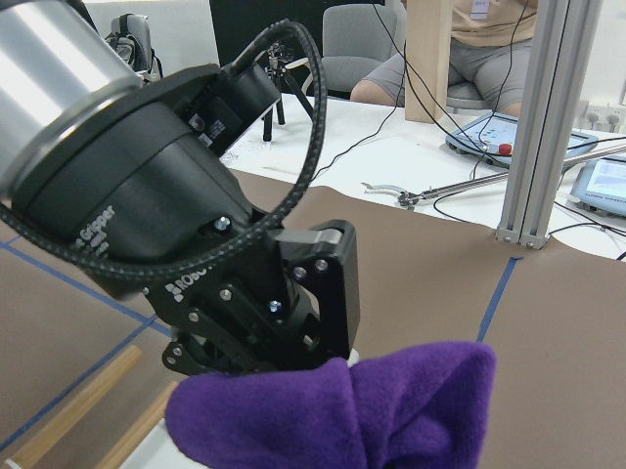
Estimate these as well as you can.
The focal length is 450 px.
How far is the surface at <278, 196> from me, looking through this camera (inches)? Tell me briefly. Relative to the camera, the surface at <278, 196> sits at a depth of 34.2 inches.
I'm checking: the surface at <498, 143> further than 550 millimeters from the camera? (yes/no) Yes.
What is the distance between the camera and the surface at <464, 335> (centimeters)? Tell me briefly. The surface at <464, 335> has a depth from the camera of 55.2 centimeters.
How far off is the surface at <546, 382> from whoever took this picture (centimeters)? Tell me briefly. From the viewpoint of this photo, the surface at <546, 382> is 48.9 centimeters away.
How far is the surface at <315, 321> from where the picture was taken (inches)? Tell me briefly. The range from the camera to the surface at <315, 321> is 8.5 inches.
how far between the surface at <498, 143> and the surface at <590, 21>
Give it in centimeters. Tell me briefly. The real-world distance between the surface at <498, 143> and the surface at <590, 21> is approximately 65.0 centimeters.
